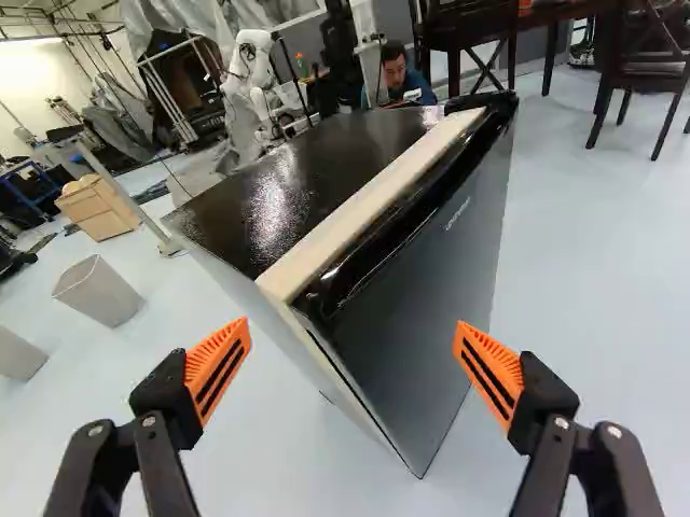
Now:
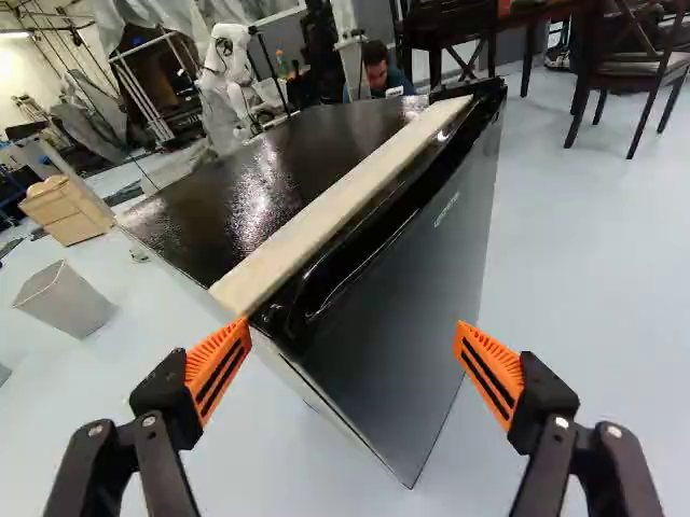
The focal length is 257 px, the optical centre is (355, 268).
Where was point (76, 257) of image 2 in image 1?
[108, 252]
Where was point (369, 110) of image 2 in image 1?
[387, 119]
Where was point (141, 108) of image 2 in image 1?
[167, 110]
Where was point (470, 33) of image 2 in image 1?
[489, 35]
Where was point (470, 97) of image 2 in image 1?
[483, 109]
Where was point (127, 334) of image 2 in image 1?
[155, 325]
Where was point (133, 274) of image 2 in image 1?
[160, 268]
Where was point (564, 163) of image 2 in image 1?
[585, 163]
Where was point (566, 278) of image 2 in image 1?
[583, 281]
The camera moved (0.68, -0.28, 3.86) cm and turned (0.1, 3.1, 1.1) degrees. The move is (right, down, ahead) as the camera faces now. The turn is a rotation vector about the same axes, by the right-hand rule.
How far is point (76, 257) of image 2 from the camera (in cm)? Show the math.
Same point in image 1: (108, 252)
Lens distortion: too large to triangulate
Depth ≈ 251.3 cm
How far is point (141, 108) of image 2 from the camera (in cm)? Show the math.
Same point in image 1: (167, 110)
Lens distortion: small
Corrected for the turn = (167, 110) rotated by (-0.1, -3.1, -1.1) degrees = (142, 108)
Shift in x = 142 − 141 = 1 px, too small to triangulate
Depth ≈ 422.4 cm
